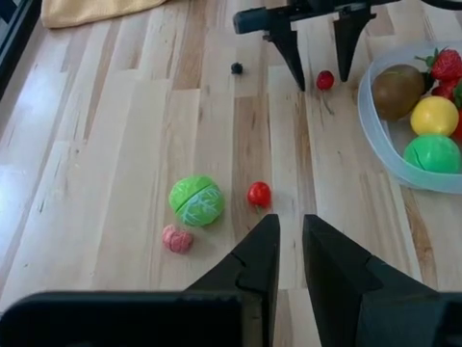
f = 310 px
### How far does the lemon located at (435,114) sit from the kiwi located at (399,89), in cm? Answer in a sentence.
The actual distance between the kiwi located at (399,89) and the lemon located at (435,114) is close to 4.3 centimetres.

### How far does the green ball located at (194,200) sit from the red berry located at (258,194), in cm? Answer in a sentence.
The actual distance between the red berry located at (258,194) and the green ball located at (194,200) is close to 6.0 centimetres.

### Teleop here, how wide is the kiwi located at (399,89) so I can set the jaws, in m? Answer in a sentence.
From the image, the width of the kiwi located at (399,89) is estimated at 0.053 metres.

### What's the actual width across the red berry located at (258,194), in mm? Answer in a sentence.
To grasp the red berry located at (258,194), the gripper must open about 23 millimetres.

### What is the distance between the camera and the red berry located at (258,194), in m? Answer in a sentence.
The z-distance from the camera to the red berry located at (258,194) is 0.301 metres.

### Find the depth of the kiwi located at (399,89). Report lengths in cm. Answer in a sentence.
The kiwi located at (399,89) is at a depth of 31.4 centimetres.

